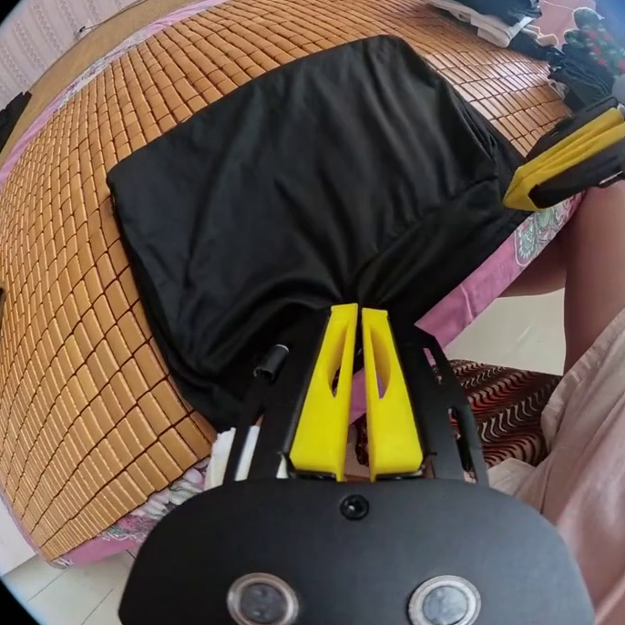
Depth estimate for the spot at pixel (359, 154), please. Answer in centimetres. Number only.
25.2

What depth would a depth sensor at the camera report for the spot at pixel (157, 354) (centimetres)? Number only.
25.6

How far off is the spot at pixel (141, 261) from whoever took this picture (centimetres)? Number only.
24.0

